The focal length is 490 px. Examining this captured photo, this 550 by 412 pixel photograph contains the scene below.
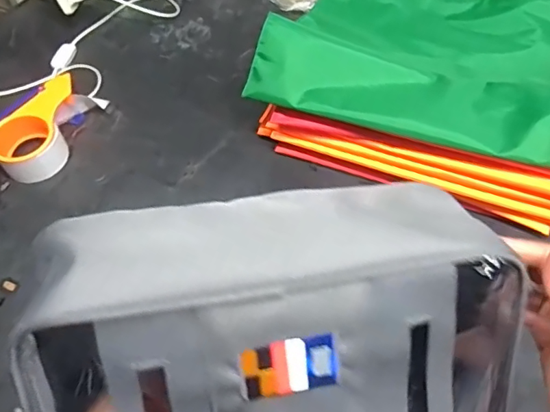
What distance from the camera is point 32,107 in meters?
0.653

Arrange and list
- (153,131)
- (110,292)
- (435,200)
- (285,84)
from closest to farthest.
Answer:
(110,292) → (435,200) → (285,84) → (153,131)

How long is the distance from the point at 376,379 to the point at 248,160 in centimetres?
43.2

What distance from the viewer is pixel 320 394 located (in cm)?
26.0

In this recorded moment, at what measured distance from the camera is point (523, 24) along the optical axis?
645 millimetres

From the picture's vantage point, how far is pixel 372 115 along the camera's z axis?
0.557 m

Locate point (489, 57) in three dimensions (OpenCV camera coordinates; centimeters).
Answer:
(29.9, -20.7, 65.7)

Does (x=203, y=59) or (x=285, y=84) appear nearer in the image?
(x=285, y=84)

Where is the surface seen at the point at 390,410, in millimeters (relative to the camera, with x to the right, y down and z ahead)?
(63, 110, 271)

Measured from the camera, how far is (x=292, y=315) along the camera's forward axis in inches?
9.52

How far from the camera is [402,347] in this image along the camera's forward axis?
25.7 cm

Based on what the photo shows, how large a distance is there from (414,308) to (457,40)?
0.558m

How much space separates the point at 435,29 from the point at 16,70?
67.2 cm

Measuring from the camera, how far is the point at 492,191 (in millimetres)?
548

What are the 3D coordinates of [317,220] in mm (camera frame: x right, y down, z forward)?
(24, 7, 267)

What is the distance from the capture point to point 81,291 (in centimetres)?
22.5

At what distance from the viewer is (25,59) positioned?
81.5cm

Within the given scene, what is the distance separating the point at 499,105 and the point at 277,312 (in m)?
0.413

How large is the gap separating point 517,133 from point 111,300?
444 mm

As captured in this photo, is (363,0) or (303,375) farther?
(363,0)

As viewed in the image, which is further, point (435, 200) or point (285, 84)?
point (285, 84)

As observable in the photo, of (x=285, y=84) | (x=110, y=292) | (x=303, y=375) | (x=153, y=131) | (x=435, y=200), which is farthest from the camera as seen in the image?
(x=153, y=131)

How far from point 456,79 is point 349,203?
371 millimetres
